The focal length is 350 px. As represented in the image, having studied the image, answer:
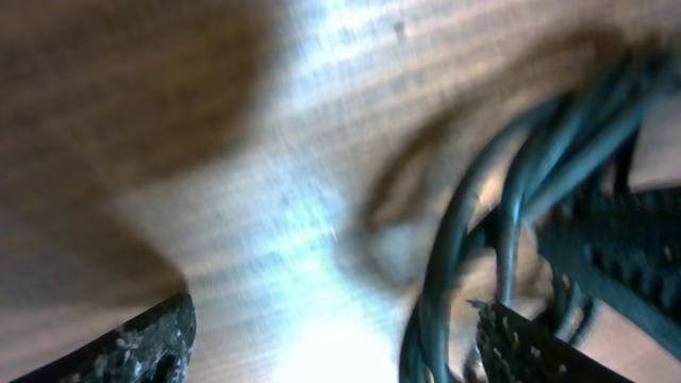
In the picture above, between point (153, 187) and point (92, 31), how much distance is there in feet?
0.11

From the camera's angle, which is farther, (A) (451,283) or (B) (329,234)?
(A) (451,283)

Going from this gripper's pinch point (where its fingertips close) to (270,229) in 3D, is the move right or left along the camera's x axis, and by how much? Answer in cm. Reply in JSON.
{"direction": "left", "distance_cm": 1.8}

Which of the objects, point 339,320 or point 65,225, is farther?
point 339,320

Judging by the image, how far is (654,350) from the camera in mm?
230

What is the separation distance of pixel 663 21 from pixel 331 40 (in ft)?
0.34

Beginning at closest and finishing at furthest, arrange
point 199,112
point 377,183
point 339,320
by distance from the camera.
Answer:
point 199,112 < point 377,183 < point 339,320

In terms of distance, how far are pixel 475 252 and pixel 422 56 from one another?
2.97 inches

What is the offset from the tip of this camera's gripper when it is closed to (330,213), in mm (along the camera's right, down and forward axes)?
(-2, -28, 3)

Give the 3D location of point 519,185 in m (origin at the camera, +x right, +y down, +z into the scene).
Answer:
(0.058, -0.002, 0.113)

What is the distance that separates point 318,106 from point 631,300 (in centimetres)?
10.1

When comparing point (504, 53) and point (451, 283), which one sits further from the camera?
point (451, 283)

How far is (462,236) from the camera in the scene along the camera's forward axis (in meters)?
0.12

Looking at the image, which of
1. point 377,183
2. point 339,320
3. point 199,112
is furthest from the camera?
point 339,320

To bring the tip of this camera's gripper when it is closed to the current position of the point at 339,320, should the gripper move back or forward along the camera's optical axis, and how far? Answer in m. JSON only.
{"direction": "forward", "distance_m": 0.026}

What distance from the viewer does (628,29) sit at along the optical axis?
9.9cm

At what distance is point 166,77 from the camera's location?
0.230 feet

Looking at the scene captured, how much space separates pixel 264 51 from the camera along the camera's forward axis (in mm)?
73

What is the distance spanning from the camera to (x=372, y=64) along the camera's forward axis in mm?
82

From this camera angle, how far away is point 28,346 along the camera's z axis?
9.0 centimetres

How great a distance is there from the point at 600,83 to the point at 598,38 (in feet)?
0.05

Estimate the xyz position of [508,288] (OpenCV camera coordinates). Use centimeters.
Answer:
(6.8, 3.9, 14.0)

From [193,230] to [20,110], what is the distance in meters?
0.04

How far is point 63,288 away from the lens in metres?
0.09

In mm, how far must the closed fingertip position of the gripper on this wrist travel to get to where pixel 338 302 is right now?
22

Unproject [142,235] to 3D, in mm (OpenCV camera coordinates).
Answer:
(-49, 11, 85)

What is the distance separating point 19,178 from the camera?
0.232ft
